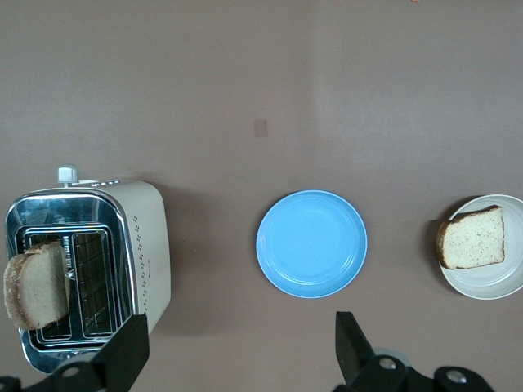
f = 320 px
> Would you mind estimating how wide the blue plate is (mm)? A rough figure will do. Number only.
197
> Say how far the toaster located at (108, 224) is from the blue plate located at (311, 241). (in mm) A rough figure will do. Number only.
340
> What's the range from the camera to the blue plate (mm)? A rough figure will do. Number only.
578
